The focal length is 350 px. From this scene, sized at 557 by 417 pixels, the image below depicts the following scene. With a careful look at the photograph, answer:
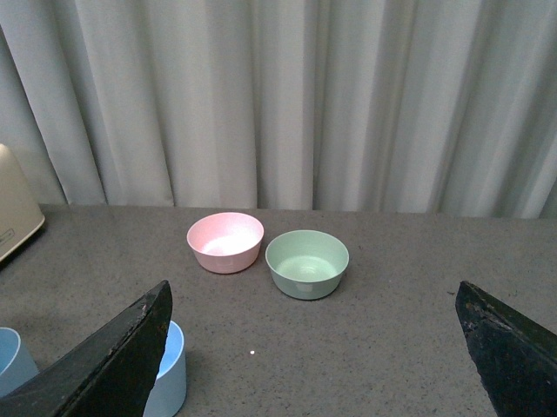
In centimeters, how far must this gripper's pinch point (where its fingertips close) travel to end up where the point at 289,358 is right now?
33.6

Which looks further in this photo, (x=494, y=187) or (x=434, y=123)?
(x=494, y=187)

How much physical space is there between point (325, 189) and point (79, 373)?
2.211ft

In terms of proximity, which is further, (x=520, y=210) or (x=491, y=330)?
(x=520, y=210)

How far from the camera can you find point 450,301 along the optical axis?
0.482 meters

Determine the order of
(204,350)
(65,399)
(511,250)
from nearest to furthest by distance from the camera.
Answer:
(65,399) → (204,350) → (511,250)

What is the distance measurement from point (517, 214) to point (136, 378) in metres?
0.814

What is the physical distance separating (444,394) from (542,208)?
0.517m

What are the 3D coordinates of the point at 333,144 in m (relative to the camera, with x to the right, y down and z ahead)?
(0.106, -0.132, 0.672)

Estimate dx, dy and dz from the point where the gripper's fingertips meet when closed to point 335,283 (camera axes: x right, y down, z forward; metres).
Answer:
(0.070, 0.075, 0.375)

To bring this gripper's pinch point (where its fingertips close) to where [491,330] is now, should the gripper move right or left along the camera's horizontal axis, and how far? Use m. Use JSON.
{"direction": "right", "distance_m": 0.044}

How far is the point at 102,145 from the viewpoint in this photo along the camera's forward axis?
665mm

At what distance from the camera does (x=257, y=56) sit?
1.936ft

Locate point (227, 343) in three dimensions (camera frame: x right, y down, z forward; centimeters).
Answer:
(-6.2, 15.9, 42.0)

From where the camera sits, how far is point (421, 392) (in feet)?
1.200

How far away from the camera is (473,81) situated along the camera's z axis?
23.50 inches

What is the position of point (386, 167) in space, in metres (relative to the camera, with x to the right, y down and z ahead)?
(0.219, -0.093, 0.702)

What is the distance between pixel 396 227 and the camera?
0.651 m

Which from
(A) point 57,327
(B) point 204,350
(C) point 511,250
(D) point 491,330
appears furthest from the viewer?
(C) point 511,250

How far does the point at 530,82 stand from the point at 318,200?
0.415 m

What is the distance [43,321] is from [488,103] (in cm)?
78.2

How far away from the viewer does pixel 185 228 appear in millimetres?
639

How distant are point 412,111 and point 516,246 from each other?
0.299m

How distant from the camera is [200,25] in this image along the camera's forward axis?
53.7 centimetres

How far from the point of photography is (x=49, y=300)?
485mm

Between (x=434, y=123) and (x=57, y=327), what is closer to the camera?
(x=57, y=327)

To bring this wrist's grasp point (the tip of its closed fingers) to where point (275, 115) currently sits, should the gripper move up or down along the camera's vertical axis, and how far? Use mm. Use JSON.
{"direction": "up", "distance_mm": 200}
